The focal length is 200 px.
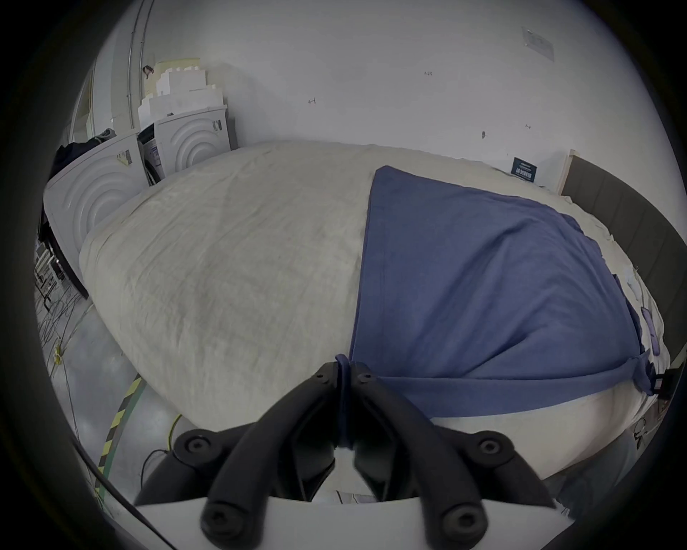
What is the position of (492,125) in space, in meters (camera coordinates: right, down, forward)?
(0.792, -0.800, 0.688)

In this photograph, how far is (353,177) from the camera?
15.94 inches

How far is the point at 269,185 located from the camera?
379mm

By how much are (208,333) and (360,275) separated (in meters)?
0.148

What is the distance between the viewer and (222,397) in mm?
108

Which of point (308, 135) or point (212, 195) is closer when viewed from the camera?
point (212, 195)

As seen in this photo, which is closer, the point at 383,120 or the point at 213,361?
the point at 213,361

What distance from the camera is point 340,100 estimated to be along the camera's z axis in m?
0.858

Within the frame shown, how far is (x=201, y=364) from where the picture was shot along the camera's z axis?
123 mm

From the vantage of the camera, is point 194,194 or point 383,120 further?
point 383,120

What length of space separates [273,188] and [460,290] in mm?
369

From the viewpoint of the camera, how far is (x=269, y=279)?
18.8 centimetres

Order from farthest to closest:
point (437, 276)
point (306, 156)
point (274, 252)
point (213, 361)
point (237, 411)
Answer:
point (306, 156), point (274, 252), point (437, 276), point (213, 361), point (237, 411)

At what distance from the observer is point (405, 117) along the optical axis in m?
0.836

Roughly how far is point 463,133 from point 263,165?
1.018 metres

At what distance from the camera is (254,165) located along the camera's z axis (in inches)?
20.85

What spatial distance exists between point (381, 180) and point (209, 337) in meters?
0.379

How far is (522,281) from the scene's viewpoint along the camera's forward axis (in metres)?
0.180

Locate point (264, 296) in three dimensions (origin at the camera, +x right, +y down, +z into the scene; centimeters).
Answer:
(-7.1, 1.9, 17.3)

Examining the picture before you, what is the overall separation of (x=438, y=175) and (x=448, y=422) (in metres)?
0.535

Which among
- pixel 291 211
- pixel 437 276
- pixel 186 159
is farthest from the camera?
pixel 186 159

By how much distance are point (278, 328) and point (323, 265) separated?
79mm

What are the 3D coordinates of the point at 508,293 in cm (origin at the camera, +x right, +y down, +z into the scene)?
(17.5, 1.9, 16.9)
